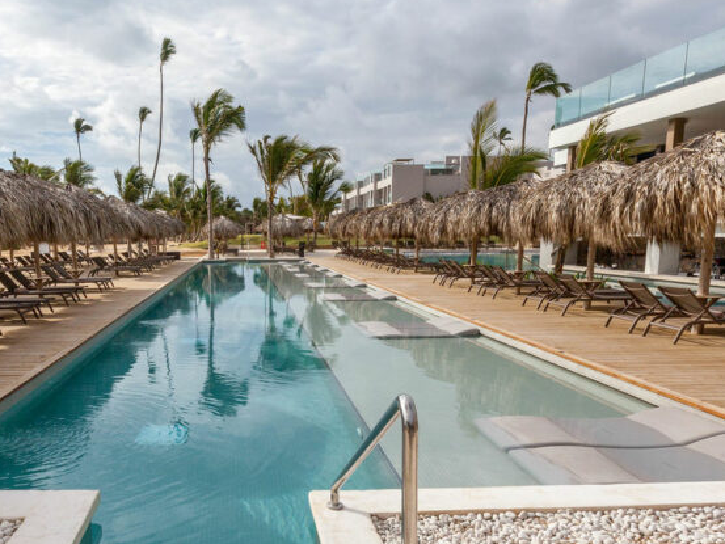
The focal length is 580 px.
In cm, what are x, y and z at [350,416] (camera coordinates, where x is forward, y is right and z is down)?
(598, -15, 152)

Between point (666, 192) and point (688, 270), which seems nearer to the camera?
point (666, 192)

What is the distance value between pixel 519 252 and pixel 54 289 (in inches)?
480

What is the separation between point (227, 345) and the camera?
9.43m

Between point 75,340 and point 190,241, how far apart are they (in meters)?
52.4

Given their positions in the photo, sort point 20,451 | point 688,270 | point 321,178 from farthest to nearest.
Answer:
1. point 321,178
2. point 688,270
3. point 20,451

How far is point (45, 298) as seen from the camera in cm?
1047

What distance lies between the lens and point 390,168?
59.8 metres

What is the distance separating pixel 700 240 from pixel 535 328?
3.36m

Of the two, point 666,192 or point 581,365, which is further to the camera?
point 666,192

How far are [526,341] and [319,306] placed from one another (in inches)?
240

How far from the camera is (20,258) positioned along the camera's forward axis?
23.0 m

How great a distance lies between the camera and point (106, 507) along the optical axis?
3.57 metres

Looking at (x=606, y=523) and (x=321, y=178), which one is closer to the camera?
(x=606, y=523)

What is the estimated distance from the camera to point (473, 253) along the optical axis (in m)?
19.5

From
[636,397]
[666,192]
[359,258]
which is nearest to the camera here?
[636,397]

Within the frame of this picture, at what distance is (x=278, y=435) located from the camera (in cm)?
530

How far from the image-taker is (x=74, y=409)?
565 centimetres

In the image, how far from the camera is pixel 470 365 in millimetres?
8093

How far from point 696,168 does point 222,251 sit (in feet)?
95.6

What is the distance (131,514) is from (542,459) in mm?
2985

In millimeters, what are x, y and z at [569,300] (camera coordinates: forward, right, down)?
(12007, 3788, 634)

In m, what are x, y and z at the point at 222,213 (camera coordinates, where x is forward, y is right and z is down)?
(55.04, -13.74, -5.56)
